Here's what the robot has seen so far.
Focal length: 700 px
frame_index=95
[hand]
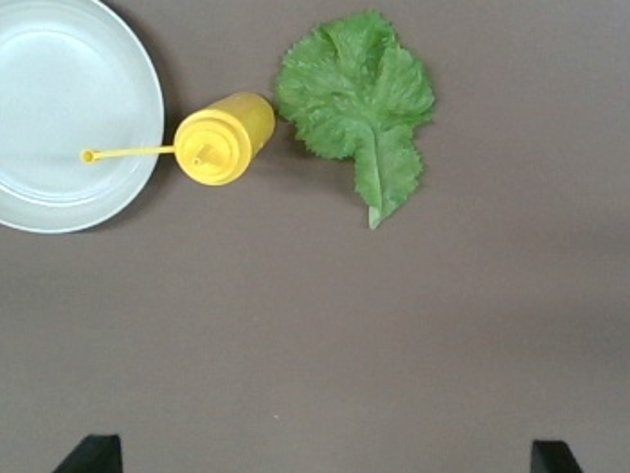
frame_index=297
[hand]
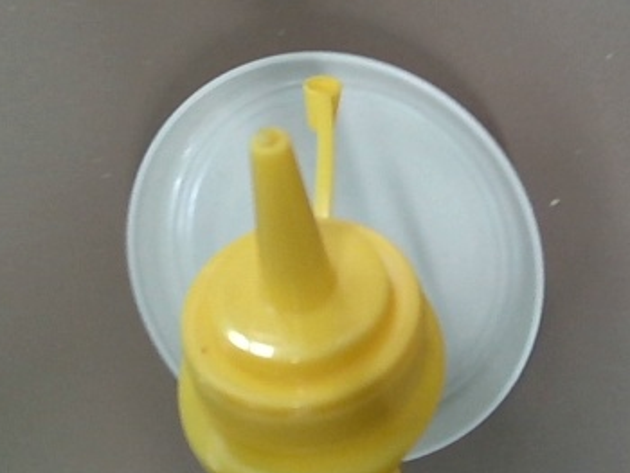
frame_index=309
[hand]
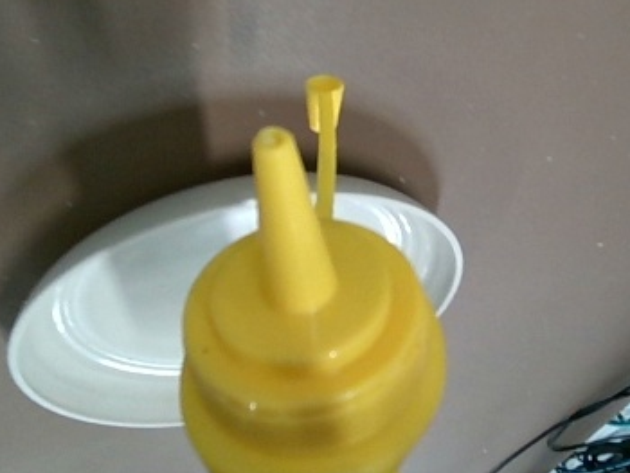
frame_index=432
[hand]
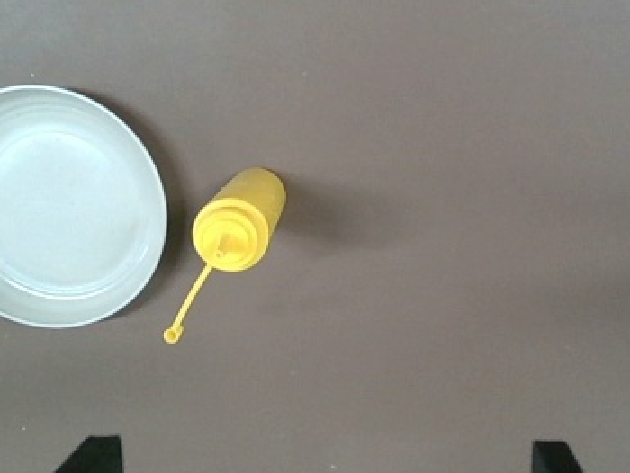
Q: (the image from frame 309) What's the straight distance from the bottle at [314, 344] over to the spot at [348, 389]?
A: It's about 0.8 cm.
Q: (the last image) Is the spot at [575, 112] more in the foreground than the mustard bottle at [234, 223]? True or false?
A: false
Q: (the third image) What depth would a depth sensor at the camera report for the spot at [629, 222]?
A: It's 40.5 cm away.
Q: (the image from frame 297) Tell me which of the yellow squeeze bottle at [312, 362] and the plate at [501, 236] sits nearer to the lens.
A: Looks like the yellow squeeze bottle.
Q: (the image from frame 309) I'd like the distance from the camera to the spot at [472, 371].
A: 55.1 cm.
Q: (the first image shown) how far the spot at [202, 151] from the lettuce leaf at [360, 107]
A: Estimated: 16.9 cm.
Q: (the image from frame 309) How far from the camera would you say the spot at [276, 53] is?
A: 22.6 cm, roughly.
